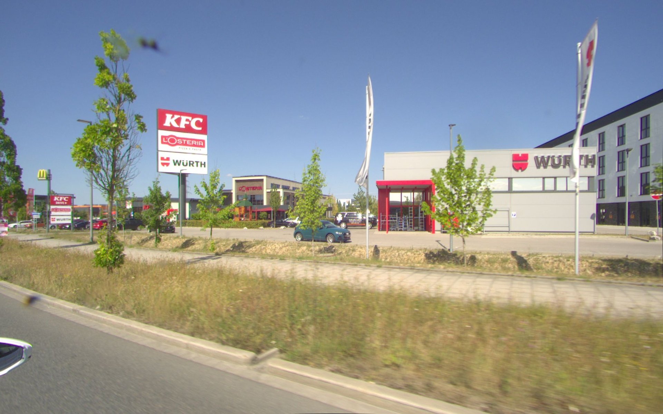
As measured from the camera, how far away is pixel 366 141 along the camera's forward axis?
45.0 ft

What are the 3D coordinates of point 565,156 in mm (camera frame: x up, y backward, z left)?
(4340, -26824, -18444)

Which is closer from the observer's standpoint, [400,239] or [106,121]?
[106,121]

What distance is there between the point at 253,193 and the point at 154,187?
149ft

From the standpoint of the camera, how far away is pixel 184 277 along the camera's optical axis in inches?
271

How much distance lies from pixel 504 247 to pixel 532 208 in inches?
456

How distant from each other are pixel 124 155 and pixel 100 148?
1.91 feet

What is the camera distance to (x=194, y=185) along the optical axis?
2007 cm

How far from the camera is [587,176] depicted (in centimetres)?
2670

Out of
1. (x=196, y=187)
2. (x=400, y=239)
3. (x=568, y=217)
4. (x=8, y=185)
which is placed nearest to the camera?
(x=8, y=185)

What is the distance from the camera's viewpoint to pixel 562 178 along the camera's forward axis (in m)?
27.1

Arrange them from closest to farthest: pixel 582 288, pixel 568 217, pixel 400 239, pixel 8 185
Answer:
pixel 582 288 < pixel 8 185 < pixel 400 239 < pixel 568 217

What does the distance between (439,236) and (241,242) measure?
48.7 feet

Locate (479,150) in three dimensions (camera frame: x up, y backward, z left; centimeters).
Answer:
(500, -2789, -1218)

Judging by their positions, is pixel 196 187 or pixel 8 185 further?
pixel 196 187

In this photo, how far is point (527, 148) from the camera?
27.3m

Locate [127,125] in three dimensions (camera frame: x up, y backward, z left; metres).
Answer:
(2.11, -8.51, 5.14)

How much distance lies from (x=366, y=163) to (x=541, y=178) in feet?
70.4

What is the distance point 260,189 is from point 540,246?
5746cm

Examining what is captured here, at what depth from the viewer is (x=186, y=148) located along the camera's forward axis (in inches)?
2368

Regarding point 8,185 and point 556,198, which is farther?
point 556,198

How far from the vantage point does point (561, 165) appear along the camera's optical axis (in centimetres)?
2700

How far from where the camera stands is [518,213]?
90.4 ft
